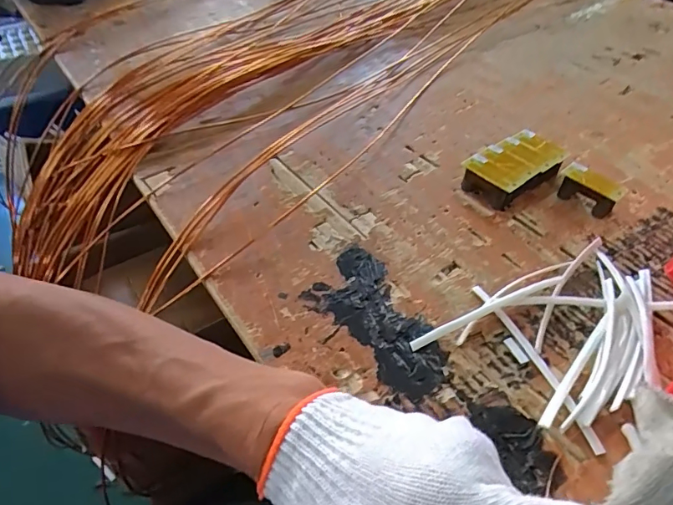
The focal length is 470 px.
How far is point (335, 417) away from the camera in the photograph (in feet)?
0.715

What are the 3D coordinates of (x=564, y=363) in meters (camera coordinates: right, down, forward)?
(0.207, 0.101, 0.428)

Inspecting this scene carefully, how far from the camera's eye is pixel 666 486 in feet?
0.792

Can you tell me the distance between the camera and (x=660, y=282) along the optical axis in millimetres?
503

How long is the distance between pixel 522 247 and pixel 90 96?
692 mm

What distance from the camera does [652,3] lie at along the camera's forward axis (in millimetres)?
1164

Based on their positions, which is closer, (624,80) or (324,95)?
(324,95)

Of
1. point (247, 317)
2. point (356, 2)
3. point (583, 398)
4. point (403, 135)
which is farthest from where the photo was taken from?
point (356, 2)

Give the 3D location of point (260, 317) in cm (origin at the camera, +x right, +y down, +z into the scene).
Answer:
(-7.4, 6.3, 45.7)

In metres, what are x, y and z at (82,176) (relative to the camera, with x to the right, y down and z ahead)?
(-0.356, -0.106, 0.662)

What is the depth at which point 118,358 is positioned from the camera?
0.250 meters

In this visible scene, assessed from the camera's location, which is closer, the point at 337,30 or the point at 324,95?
the point at 324,95

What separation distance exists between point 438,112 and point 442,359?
45.7 cm

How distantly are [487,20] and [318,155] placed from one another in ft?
1.984

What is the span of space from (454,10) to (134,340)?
1027 millimetres

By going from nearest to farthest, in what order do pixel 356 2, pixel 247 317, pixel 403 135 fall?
1. pixel 247 317
2. pixel 403 135
3. pixel 356 2

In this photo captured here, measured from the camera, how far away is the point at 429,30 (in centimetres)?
96.1

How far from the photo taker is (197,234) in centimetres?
53.1

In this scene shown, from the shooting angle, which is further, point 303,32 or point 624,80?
point 303,32

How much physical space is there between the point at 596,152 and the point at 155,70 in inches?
27.21

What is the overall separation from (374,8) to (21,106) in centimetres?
115.9

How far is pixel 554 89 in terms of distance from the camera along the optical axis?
0.800 m

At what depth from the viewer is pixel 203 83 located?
695 millimetres
